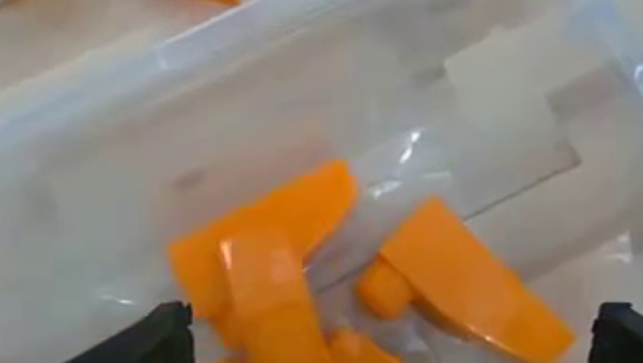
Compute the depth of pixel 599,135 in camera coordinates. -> 348 millimeters.
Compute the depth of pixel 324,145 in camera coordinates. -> 346 millimeters.
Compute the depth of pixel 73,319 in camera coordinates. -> 322 millimeters.
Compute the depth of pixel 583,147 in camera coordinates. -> 346 millimeters.
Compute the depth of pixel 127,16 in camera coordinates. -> 363 millimeters.
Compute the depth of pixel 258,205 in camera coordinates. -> 302 millimeters.
